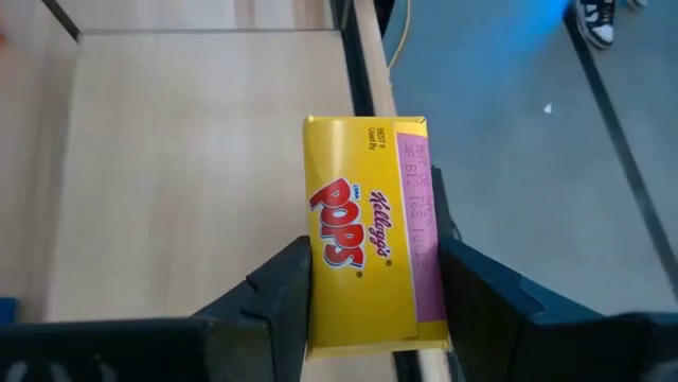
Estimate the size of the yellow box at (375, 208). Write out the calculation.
Real span ≈ 6.6 cm
Opposite edges: (374, 118), (378, 350)
Span in pixels = √((378 − 374)² + (350 − 118)²) = 232 px
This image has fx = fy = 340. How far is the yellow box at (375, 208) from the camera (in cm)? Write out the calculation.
Distance from the camera = focal length × real span / span in pixels = 340 × 6.6 / 232 = 9.7 cm
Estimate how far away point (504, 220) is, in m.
1.266
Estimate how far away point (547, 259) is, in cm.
124.2
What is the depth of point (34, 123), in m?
0.270
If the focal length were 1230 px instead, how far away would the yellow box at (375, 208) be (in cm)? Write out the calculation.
Distance from the camera = focal length × real span / span in pixels = 1230 × 6.6 / 232 = 35.0 cm
